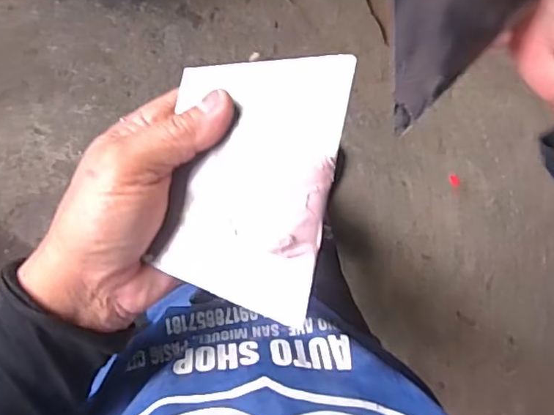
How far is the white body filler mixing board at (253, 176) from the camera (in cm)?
25.1
